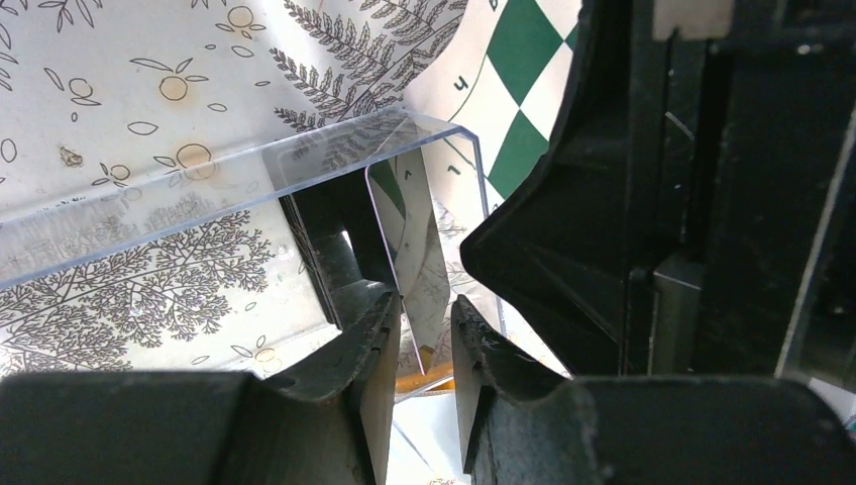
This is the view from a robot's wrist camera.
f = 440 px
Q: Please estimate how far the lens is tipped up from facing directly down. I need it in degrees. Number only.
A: 32
